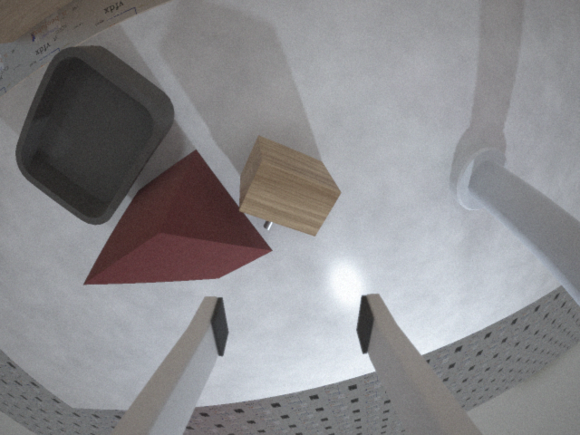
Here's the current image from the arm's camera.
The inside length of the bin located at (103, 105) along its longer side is 13.0 cm.
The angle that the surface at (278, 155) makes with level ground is 90°.
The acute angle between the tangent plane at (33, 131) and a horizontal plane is 89°.
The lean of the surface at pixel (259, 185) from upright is 90°.
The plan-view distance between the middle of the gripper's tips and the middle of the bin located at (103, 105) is 17.2 cm.
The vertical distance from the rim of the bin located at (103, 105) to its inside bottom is 3.5 cm.
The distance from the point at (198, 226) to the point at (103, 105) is 16.0 cm.
